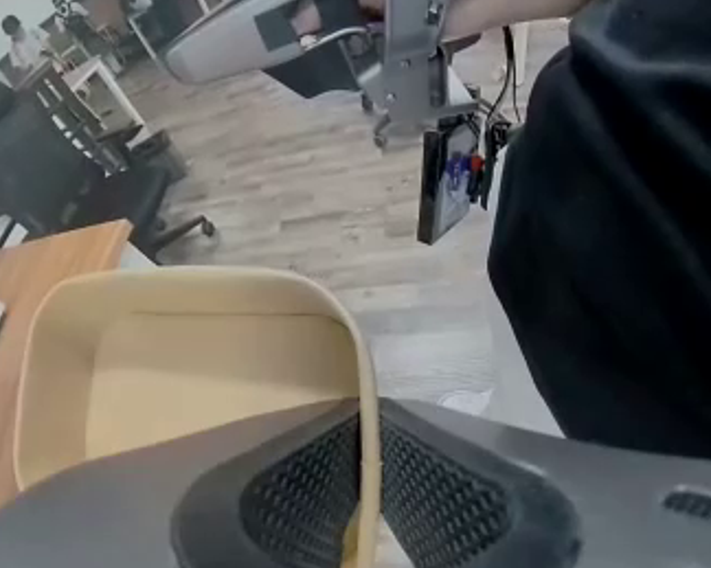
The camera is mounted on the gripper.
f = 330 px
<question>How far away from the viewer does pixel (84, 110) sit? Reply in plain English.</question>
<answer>Pixel (84, 110) lies at roughly 1.447 meters from the camera.</answer>
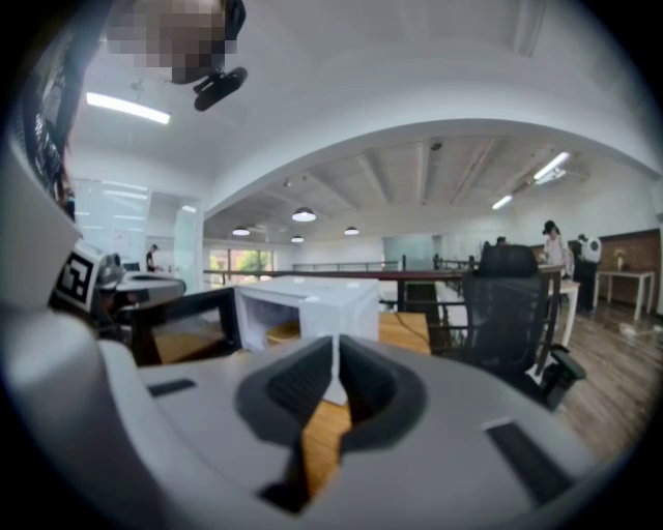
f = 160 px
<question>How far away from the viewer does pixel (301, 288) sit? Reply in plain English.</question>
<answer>Pixel (301, 288) lies at roughly 0.417 meters from the camera.</answer>
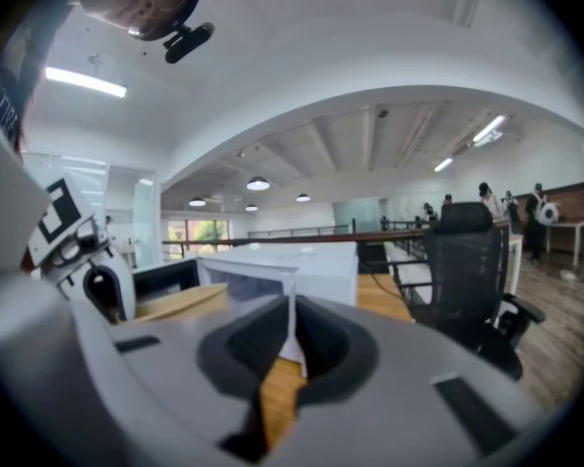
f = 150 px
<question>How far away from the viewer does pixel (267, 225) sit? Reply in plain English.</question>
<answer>Pixel (267, 225) lies at roughly 6.788 meters from the camera.</answer>
